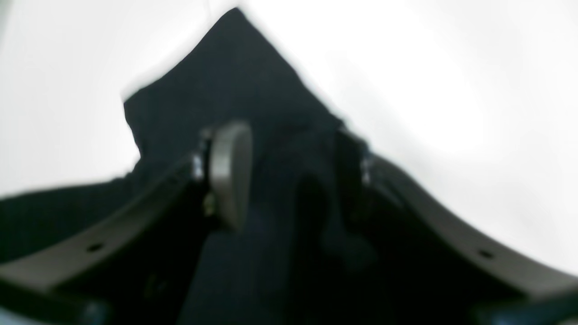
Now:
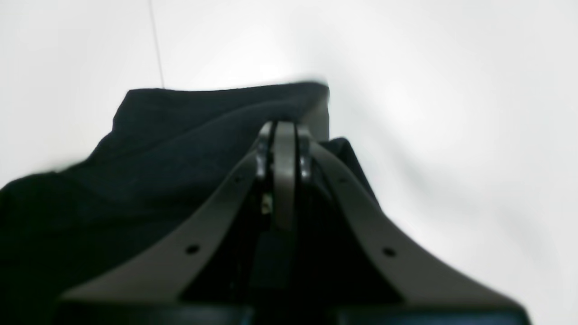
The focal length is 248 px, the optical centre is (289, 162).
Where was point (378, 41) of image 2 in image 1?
[439, 72]
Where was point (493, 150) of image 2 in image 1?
[576, 185]
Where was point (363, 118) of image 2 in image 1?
[426, 151]
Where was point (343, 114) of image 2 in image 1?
[405, 148]
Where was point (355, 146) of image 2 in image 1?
[418, 181]
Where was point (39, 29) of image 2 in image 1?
[113, 74]
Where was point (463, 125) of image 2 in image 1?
[541, 158]
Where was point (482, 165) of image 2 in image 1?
[564, 201]
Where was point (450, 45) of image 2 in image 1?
[521, 73]
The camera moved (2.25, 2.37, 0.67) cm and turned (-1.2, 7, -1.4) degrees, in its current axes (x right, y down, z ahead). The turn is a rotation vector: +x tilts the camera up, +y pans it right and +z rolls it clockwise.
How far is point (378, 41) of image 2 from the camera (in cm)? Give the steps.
Same point in image 1: (439, 72)
Lens distortion: small
With the camera's turn undone = (439, 72) rotated by (1.2, -7, 1.4) degrees = (403, 75)
Parallax in y = 75 - 41 = 34 px
Pixels from centre = 75 - 162 = -87 px
Depth = (focal length * move down - pixels from centre * move ahead) / parallax = (248 * 2.37 - (-87) * 0.67) / 34 = (587.76 - (-58.29)) / 34 = 646.05 / 34 = 19.0 cm
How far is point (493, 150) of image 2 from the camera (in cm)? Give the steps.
Same point in image 1: (576, 185)
Lens distortion: too large to triangulate
Depth: about 16.8 cm
